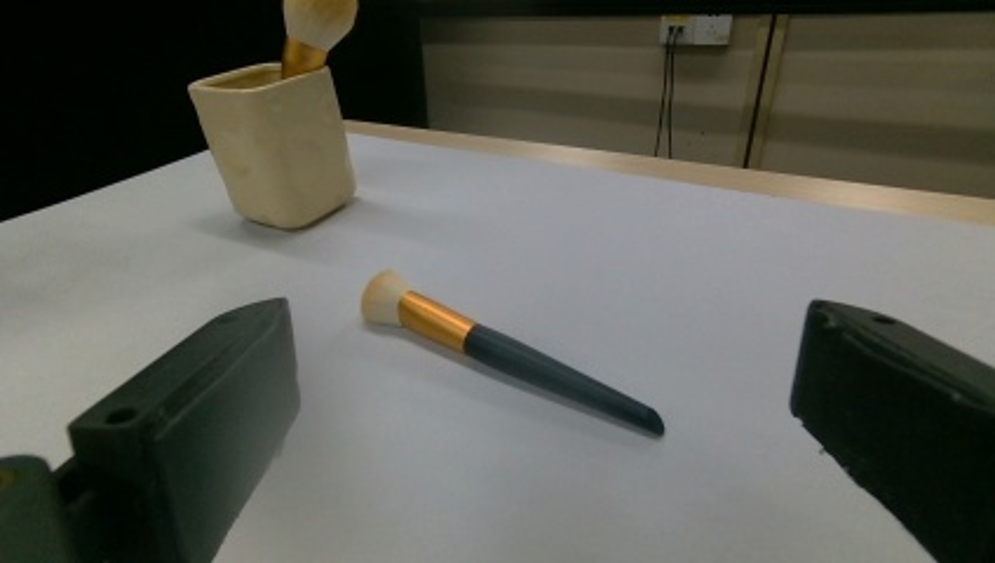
Tell me the actual length of the cream square cup. Roughly is fine. Tell me briefly.
Answer: From one end to the other, the cream square cup is roughly 14 cm.
Edge to edge, how wide is the cream square cup? Roughly is fine. Tell me briefly.
Answer: Edge to edge, the cream square cup spans 9 cm.
